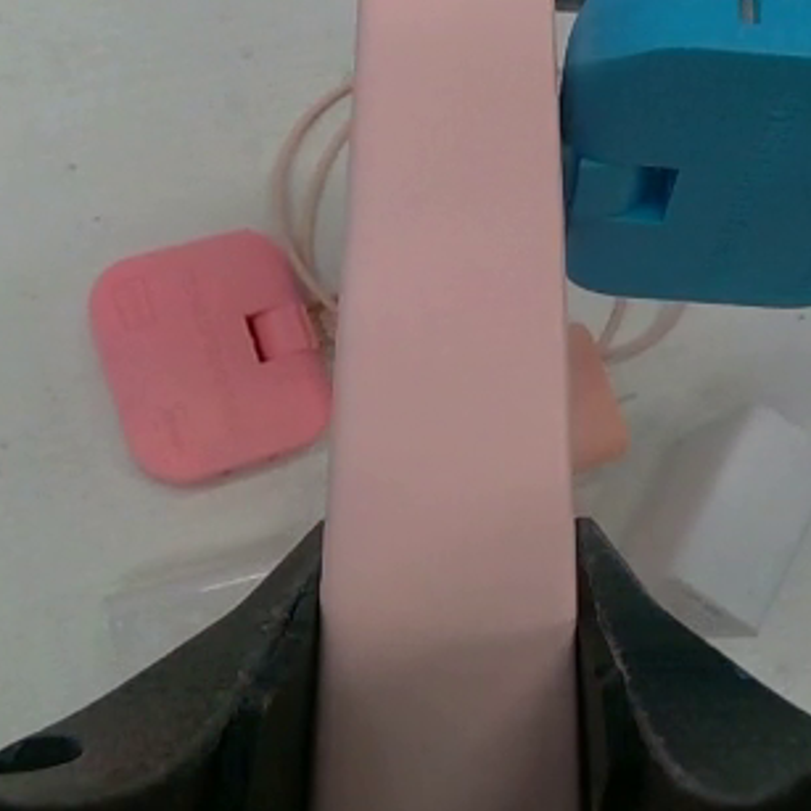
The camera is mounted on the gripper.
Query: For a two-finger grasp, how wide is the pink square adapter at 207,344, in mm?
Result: Maybe 57 mm.
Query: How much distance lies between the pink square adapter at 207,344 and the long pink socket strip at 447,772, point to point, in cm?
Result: Around 20.3 cm, point to point.
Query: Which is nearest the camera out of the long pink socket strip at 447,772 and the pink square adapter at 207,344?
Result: That would be the long pink socket strip.
